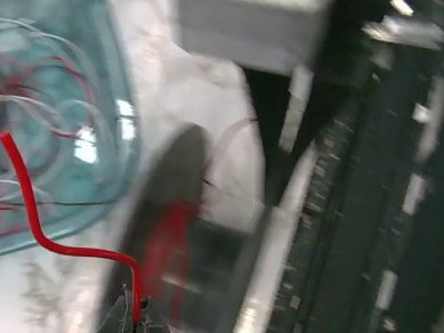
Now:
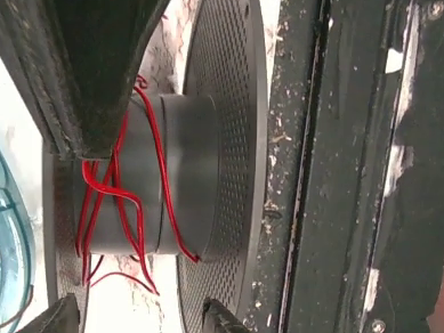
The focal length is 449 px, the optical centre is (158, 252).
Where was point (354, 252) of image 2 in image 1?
[375, 255]
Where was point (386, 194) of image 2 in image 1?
[407, 212]
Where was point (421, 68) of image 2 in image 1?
[443, 122]
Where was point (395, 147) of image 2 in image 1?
[418, 176]
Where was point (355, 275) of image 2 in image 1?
[374, 275]
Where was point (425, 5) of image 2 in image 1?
out of view
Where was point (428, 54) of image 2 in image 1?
out of view
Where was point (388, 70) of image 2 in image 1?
[417, 118]
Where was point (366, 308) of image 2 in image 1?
[382, 307]
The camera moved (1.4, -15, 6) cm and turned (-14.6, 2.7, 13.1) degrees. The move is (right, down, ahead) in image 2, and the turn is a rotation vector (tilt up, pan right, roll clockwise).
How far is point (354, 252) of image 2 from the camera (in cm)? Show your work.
Same point in image 1: (375, 255)
Lens distortion: small
Without the rotation = (375, 255) rotated by (14.6, -2.7, -13.1) degrees = (340, 91)
Parallax in y = 91 - 252 = -161 px
Pixels from centre = 91 - 252 = -161 px
Depth = (focal length × move down - pixels from centre × move ahead) / parallax = (449 × (-15) - (-161) × 6) / (-161) = (-6735 - (-966)) / (-161) = -5769 / (-161) = 35.8 cm
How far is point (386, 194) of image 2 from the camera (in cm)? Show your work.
Same point in image 1: (407, 212)
Lens distortion: small
Without the rotation = (407, 212) rotated by (14.6, -2.7, -13.1) degrees = (368, 37)
Parallax in y = 37 - 194 = -157 px
Pixels from centre = 37 - 252 = -215 px
Depth = (focal length × move down - pixels from centre × move ahead) / parallax = (449 × (-15) - (-215) × 6) / (-157) = (-6735 - (-1290)) / (-157) = -5445 / (-157) = 34.7 cm
